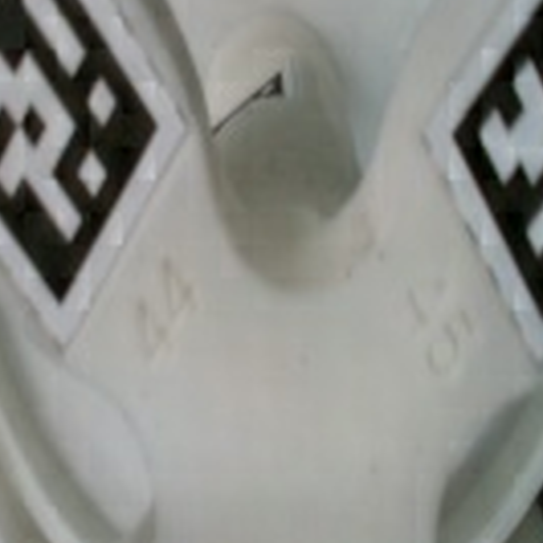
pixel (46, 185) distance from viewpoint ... 83 mm
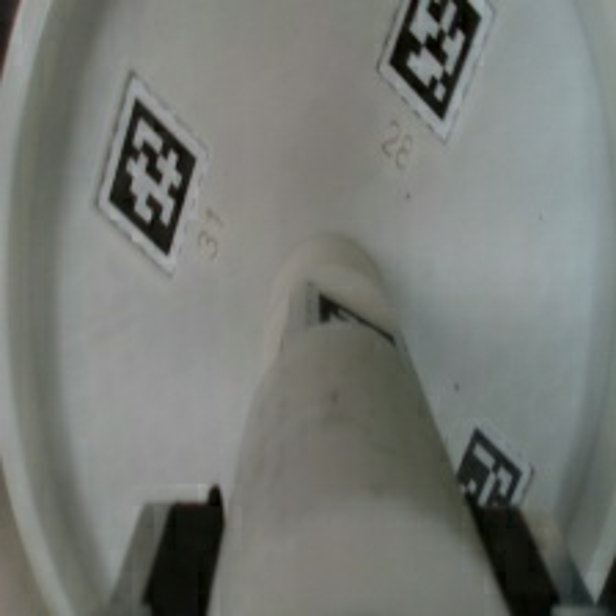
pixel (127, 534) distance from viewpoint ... 151 mm
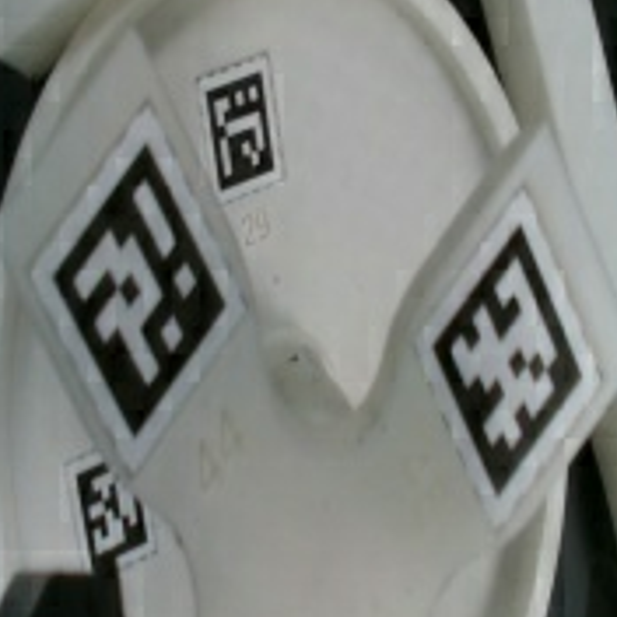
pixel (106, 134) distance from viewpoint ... 90 mm
